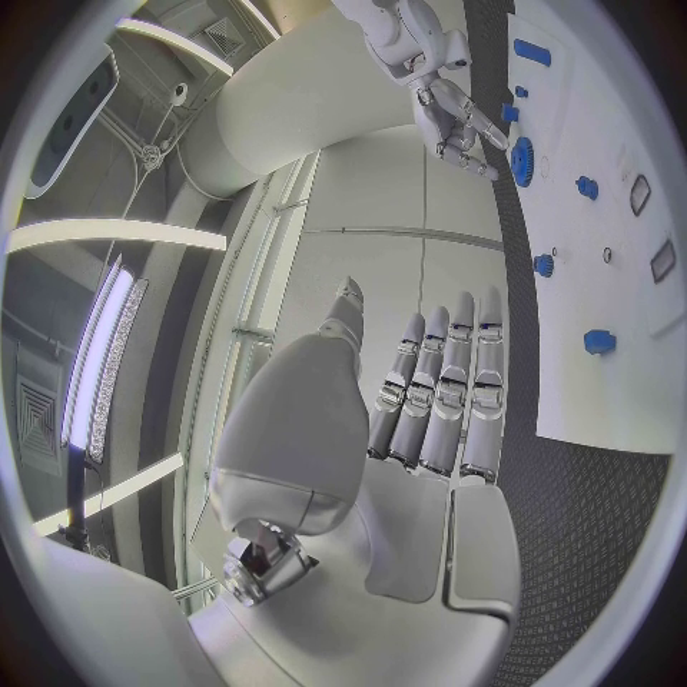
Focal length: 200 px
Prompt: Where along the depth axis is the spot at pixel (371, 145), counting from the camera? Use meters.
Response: The depth is 1.231 meters.

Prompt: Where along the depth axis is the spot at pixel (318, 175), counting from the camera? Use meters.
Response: The depth is 1.356 meters.

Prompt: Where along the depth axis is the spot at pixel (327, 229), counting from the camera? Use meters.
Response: The depth is 1.228 meters.

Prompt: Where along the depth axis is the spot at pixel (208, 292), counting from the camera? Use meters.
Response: The depth is 1.604 meters.

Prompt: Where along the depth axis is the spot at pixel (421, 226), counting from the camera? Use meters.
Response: The depth is 0.993 meters.

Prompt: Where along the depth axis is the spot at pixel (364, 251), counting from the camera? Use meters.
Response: The depth is 1.099 meters.

